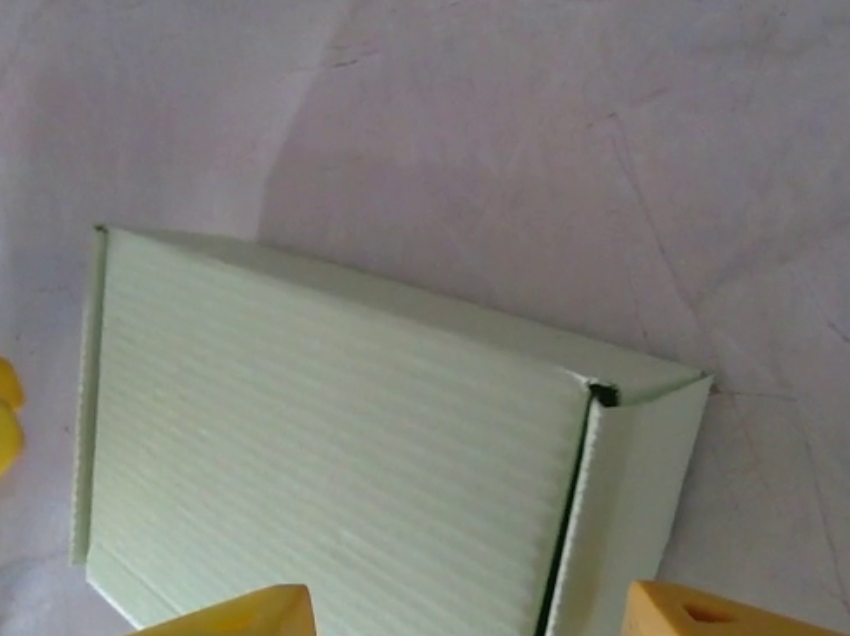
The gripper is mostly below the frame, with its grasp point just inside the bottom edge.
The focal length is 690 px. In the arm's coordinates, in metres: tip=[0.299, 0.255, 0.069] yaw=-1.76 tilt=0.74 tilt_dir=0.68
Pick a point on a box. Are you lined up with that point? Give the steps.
Box: at (454, 466)
Going straight down, the gripper lands at: (509, 598)
Error right in the picture ≈ -0.009 m
Error up in the picture ≈ 0.019 m
Picture right, in the arm's axes = (cos(yaw), sin(yaw)) = (cos(-1.76), sin(-1.76)) = (-0.188, -0.982)
Picture up, in the arm's axes = (-sin(yaw), cos(yaw)) = (0.982, -0.188)
Move = error right × picture right + error up × picture up = -0.009 × (-0.188, -0.982) + 0.019 × (0.982, -0.188) = (0.020, 0.005) m
Goal = tip + move = (0.299, 0.255) + (0.020, 0.005) = (0.319, 0.260) m
Length of the move = √(0.020² + 0.005²) = 0.021 m
Lined up (within 0.02 m)? 0.021 ≥ 0.02, so no
